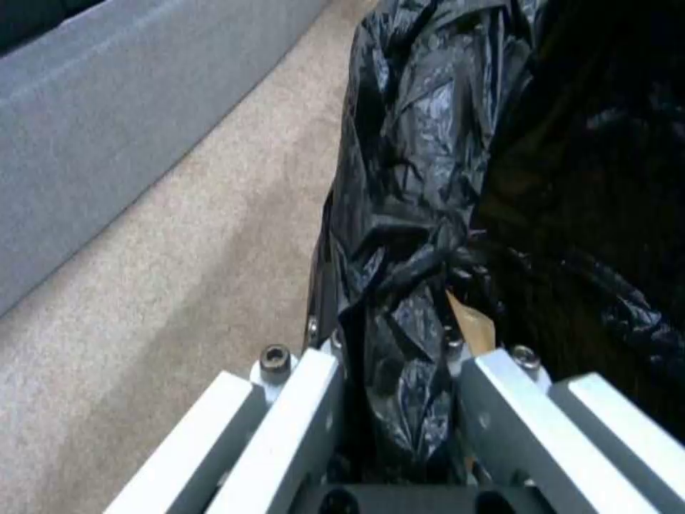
i need the depth for the spot at pixel 28,62
In m, please. Answer in a sentence.
The camera's distance to the spot at pixel 28,62 comes out to 0.326 meters.

Distance from the spot at pixel 16,378 to the spot at pixel 326,153 (m)? Use a full sentence.
The actual distance between the spot at pixel 326,153 and the spot at pixel 16,378 is close to 0.455 meters.

What's the length of the vector from the spot at pixel 50,370 to the spot at pixel 20,364 (m)? Use a full sentence.
The distance from the spot at pixel 50,370 to the spot at pixel 20,364 is 0.032 meters.

